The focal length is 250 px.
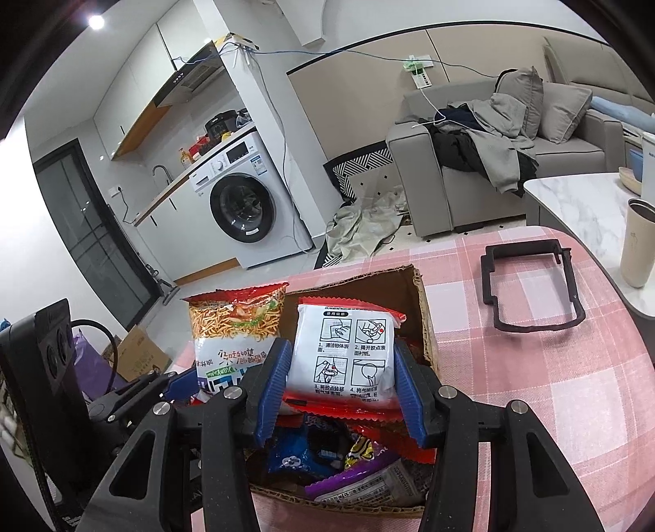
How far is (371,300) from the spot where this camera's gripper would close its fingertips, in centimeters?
8.5

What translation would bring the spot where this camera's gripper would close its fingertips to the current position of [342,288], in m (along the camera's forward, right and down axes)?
(0.077, 0.002, -0.032)

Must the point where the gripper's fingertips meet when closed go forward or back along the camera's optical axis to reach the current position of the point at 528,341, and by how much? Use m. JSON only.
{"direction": "forward", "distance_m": 0.065}

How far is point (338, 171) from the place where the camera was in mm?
1769

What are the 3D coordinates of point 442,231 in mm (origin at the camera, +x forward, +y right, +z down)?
(1267, 561, -277)

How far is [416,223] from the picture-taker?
1.280m

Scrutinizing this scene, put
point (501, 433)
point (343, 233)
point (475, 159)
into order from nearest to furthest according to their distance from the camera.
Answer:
point (501, 433)
point (475, 159)
point (343, 233)

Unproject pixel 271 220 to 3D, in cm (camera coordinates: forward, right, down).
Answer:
(154.0, -43.1, -40.0)

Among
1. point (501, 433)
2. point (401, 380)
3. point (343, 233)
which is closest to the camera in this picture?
point (501, 433)

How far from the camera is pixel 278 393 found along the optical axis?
0.094m

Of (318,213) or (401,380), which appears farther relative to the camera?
(318,213)

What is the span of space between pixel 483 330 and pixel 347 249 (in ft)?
4.185

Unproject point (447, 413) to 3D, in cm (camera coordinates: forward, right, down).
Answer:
(6.9, 3.6, 4.3)

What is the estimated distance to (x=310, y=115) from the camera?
1.576 meters

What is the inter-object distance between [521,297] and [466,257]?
110 millimetres

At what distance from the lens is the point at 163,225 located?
1.887 m

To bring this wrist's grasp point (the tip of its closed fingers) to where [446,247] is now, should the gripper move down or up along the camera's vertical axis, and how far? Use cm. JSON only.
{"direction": "up", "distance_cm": 9.1}

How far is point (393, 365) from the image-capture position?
10.8 cm

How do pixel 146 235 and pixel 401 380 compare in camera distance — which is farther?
pixel 146 235

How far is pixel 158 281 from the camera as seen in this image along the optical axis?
7.374ft

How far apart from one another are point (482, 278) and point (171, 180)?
113.65 inches

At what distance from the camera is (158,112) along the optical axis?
58.55 inches

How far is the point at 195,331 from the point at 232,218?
66.09 inches

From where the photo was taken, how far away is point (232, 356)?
136 mm

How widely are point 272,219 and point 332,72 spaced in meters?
1.173

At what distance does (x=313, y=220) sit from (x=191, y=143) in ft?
5.089
